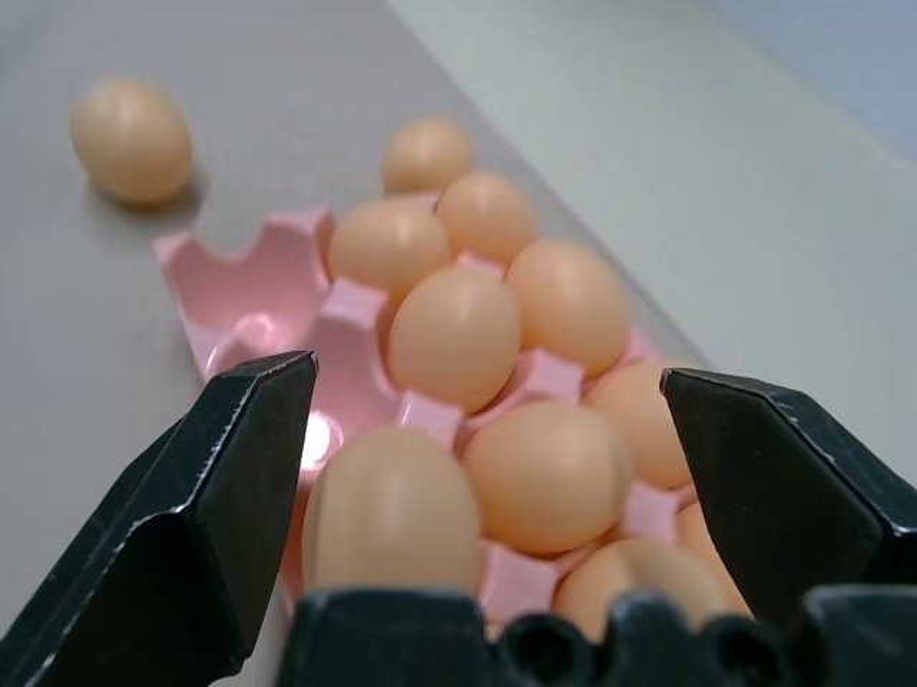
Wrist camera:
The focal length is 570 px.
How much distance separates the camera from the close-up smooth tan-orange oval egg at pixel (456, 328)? The camera is separated from the close-up smooth tan-orange oval egg at pixel (456, 328) by 16.7 cm.
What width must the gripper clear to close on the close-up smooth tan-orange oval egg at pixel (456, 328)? Side to side, the width of the close-up smooth tan-orange oval egg at pixel (456, 328) is about 3.9 cm.
